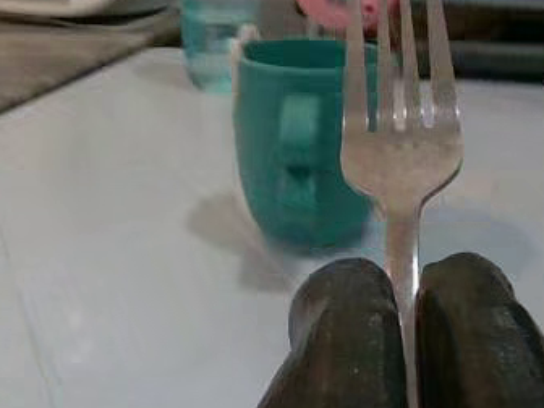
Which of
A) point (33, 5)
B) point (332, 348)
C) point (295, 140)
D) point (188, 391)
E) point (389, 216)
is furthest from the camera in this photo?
point (33, 5)

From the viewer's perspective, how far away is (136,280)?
0.308m

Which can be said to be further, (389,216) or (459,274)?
(389,216)

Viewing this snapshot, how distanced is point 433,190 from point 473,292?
0.044 metres

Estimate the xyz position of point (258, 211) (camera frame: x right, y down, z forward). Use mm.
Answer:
(-6, 4, 319)

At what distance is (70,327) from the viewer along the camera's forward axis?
0.274m

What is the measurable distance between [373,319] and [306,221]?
0.228 meters

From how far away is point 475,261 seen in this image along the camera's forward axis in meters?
0.089

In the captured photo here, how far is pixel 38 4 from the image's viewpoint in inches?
35.04

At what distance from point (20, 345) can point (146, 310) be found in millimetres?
51

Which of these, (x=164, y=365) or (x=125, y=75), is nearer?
(x=164, y=365)

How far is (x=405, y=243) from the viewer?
0.112 meters

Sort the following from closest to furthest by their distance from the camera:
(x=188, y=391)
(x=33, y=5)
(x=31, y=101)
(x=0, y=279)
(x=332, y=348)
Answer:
1. (x=332, y=348)
2. (x=188, y=391)
3. (x=0, y=279)
4. (x=31, y=101)
5. (x=33, y=5)

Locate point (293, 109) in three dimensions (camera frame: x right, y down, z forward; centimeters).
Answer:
(1.0, -4.0, 27.8)

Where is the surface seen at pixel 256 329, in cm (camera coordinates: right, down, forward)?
(-0.6, 5.2, 27.0)

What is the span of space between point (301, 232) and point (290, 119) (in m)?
0.060

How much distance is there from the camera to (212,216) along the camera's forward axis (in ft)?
1.218

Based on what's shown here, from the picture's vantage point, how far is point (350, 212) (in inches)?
12.18

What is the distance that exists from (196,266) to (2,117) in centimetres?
30.9

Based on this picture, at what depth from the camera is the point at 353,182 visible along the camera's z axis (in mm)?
125

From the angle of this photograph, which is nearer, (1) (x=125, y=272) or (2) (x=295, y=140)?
(2) (x=295, y=140)

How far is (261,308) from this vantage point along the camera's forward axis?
28.5cm

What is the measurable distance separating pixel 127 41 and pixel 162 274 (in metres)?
0.568
